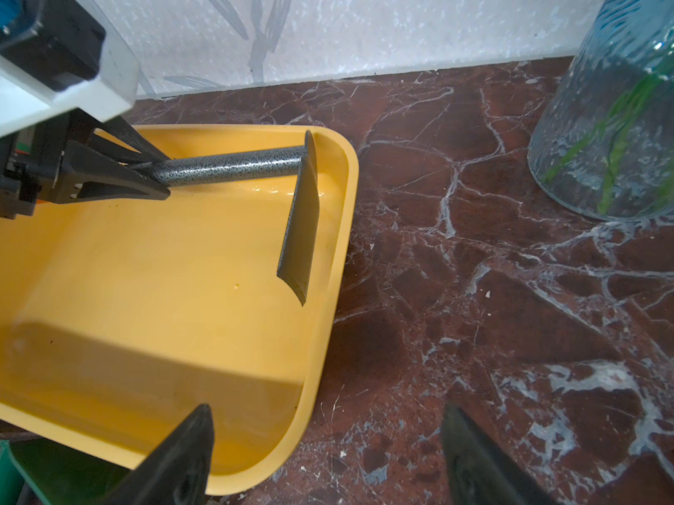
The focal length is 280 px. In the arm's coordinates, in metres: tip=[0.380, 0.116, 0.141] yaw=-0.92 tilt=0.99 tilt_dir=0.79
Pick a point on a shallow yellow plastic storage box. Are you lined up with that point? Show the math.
Shallow yellow plastic storage box: at (113, 312)
Spot straight below the gripper: (362, 421)
Error right in the picture ≈ -0.245 m
Error up in the picture ≈ 0.088 m
Picture right, in the arm's axes = (cos(yaw), sin(yaw)) = (cos(-0.92), sin(-0.92)) = (0.606, -0.796)
Picture up, in the arm's axes = (-sin(yaw), cos(yaw)) = (0.796, 0.606)
Move = error right × picture right + error up × picture up = -0.245 × (0.606, -0.796) + 0.088 × (0.796, 0.606) = (-0.078, 0.248) m
Target = tip + move = (0.380, 0.116) + (-0.078, 0.248) = (0.302, 0.364) m
Length of the move = √((-0.078)² + 0.248²) = 0.260 m
Lined up (within 0.02 m)? 0.260 ≥ 0.02, so no
